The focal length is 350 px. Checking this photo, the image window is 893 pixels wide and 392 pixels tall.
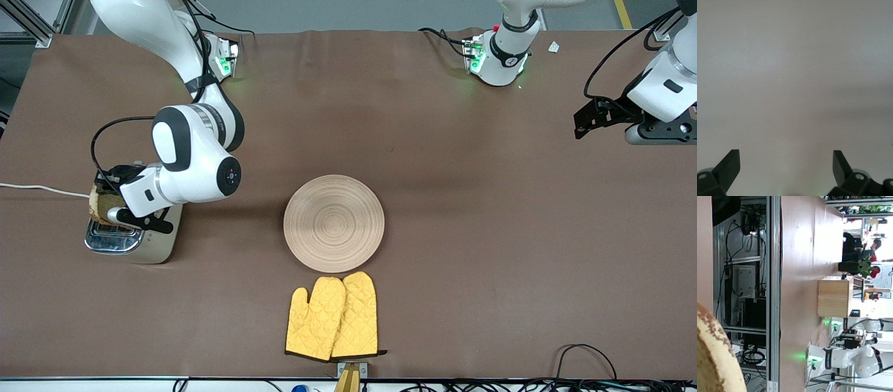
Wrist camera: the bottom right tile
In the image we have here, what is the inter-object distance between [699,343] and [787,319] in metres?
1.532

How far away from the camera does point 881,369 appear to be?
2078mm

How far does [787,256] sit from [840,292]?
3.127ft

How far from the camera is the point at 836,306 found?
98.47 inches

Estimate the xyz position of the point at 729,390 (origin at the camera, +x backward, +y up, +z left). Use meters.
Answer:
(-0.147, -0.042, 0.029)

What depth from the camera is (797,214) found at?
1.769 m

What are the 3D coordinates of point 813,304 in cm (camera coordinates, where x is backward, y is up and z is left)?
(-231.5, -7.3, -11.8)

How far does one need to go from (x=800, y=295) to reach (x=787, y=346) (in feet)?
1.090

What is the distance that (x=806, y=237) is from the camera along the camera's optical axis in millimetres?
1988

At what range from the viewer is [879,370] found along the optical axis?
208.0 cm

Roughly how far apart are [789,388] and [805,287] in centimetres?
58.9

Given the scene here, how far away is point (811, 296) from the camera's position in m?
2.232

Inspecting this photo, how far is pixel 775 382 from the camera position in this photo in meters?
1.589

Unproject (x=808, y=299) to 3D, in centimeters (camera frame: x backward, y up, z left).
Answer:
(-214.0, -3.5, -7.6)

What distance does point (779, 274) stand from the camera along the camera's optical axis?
4.973 feet

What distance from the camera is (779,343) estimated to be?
1560 mm

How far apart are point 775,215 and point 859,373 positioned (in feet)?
3.728
